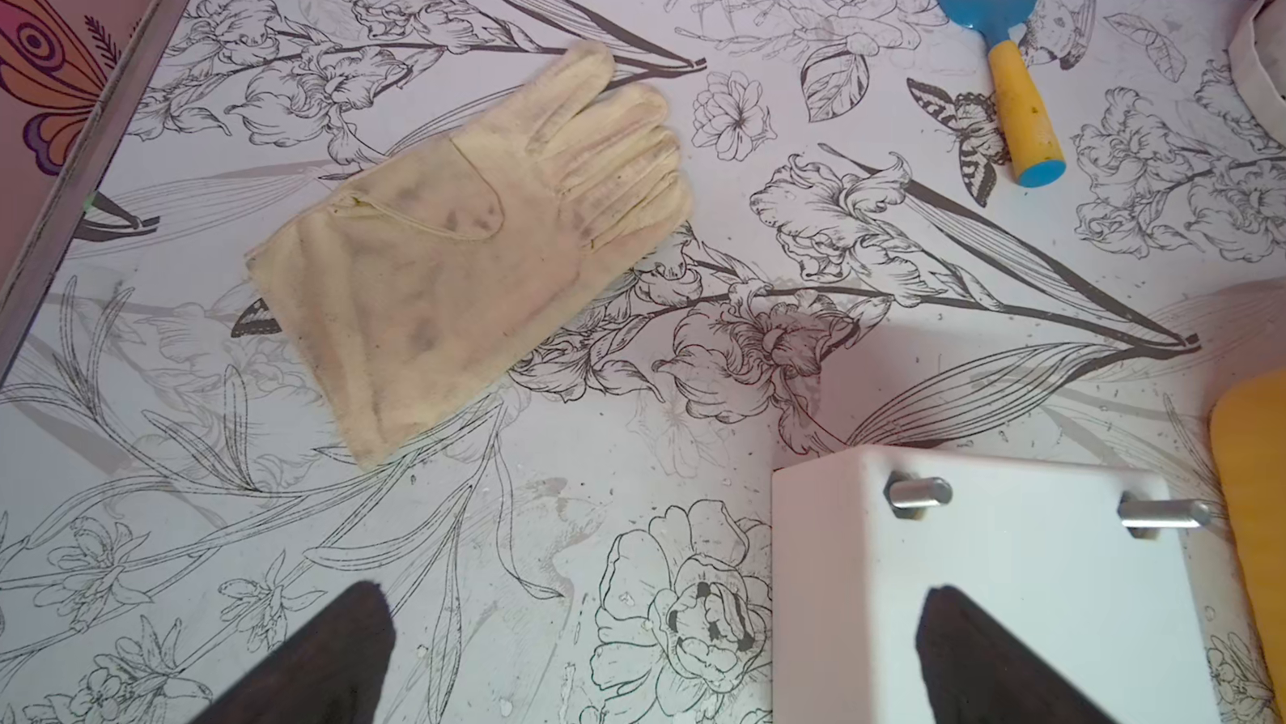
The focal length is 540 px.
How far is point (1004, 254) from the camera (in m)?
0.336
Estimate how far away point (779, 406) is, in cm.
29.4
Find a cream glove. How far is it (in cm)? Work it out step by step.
Location: (478, 227)
Edges: (304, 362), (669, 112)
Size in pixels = √((669 − 304)² + (362 − 112)²) = 442 px
True size ≈ 23.6 cm
Distance from the camera = focal length × true size ÷ size in pixels = 540 × 23.6 ÷ 442 = 28.8 cm
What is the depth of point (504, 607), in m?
0.254
